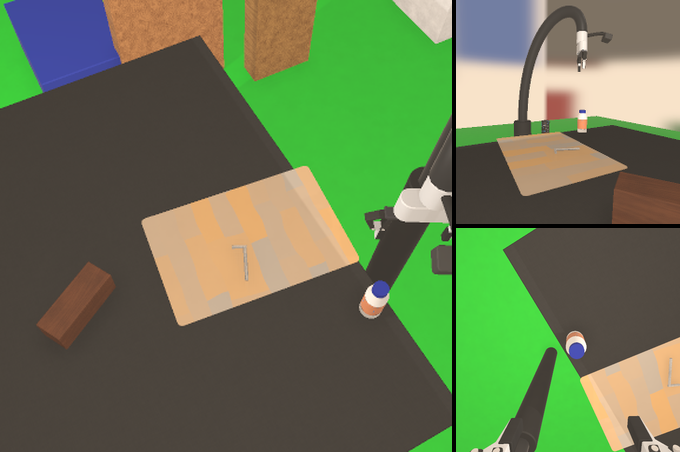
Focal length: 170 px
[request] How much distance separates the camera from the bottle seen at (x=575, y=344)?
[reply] 31.8 cm
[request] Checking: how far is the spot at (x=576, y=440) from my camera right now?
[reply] 144.7 cm
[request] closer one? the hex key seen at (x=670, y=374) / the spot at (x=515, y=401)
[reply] The hex key seen at (x=670, y=374)
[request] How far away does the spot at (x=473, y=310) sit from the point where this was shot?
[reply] 119.3 cm
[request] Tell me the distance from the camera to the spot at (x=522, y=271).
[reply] 38.3 cm
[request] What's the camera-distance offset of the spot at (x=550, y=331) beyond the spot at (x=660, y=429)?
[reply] 74.4 cm
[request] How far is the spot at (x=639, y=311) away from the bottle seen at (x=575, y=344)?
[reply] 19.5 cm
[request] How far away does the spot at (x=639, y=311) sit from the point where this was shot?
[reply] 40.0 cm
